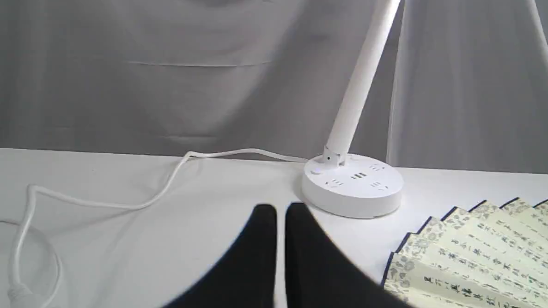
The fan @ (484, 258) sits 48.7 cm from the camera.
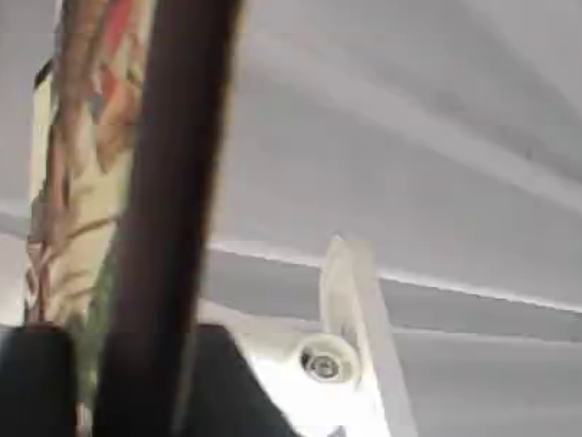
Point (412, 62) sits 129.2 cm from the camera.
